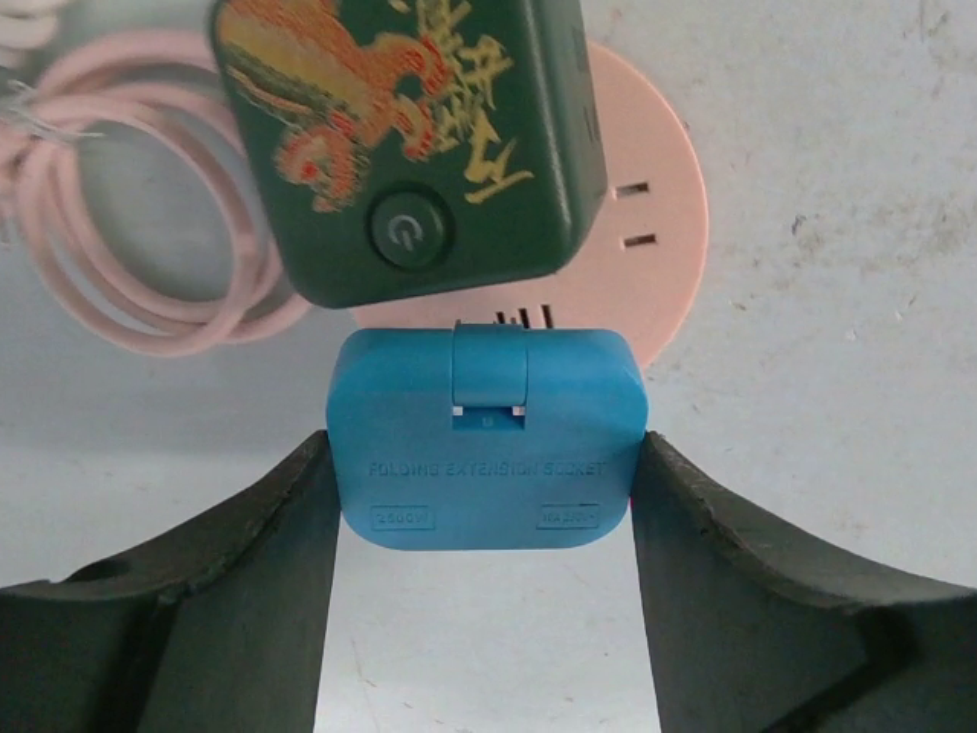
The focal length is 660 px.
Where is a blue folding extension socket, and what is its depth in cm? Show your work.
Position in the image: (487, 416)
Opposite edges: (330, 437), (643, 437)
Apparent span = 643 - 330 = 313 px
Actual span ≈ 6.3 cm
Depth = focal length × actual span / apparent span = 660 × 6.3 / 313 = 13.3 cm
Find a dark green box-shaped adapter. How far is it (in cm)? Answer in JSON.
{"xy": [411, 103], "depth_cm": 10.3}
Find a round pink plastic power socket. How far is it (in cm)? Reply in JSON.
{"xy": [626, 283], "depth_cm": 16.8}
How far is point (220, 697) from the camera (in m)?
0.075
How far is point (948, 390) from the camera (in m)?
0.192
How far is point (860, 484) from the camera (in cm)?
20.9
